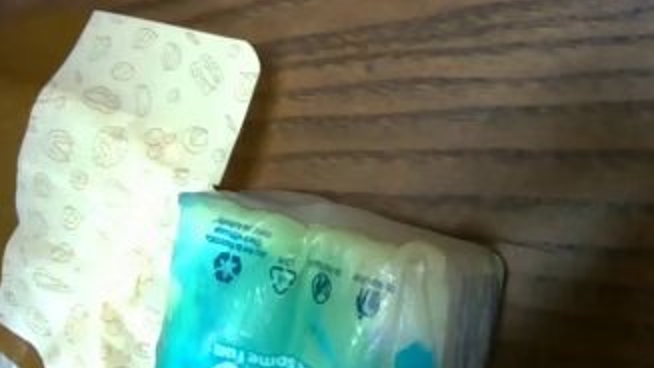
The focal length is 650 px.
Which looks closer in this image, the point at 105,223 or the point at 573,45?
the point at 573,45

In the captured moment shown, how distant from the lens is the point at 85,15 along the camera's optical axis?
0.475ft

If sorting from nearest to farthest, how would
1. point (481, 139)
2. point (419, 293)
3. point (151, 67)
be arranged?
point (419, 293)
point (481, 139)
point (151, 67)

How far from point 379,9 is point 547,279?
0.058 metres

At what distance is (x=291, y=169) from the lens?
12.9 cm

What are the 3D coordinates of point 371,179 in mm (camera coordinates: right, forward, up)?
(8, 121, 1)

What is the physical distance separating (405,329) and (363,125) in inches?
1.82

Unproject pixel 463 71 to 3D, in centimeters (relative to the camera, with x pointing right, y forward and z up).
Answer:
(2.4, 11.4, 2.0)

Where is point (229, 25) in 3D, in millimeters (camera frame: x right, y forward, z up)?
(-20, 139, 33)

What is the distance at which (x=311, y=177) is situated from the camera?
0.417 ft

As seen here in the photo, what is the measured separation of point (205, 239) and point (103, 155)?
1.46 inches

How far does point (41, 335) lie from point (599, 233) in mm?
112

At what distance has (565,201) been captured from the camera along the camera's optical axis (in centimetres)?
10.4

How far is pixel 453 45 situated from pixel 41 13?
0.095m

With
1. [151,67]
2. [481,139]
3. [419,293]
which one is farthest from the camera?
[151,67]

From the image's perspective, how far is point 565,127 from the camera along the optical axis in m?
0.105

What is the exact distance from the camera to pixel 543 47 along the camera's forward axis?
0.107 meters

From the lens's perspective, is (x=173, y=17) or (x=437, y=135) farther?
(x=173, y=17)

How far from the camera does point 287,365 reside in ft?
0.317

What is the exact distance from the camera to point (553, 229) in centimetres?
10.4

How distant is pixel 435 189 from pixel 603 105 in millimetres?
31

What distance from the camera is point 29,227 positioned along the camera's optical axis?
5.37 inches

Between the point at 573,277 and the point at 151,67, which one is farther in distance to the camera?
the point at 151,67
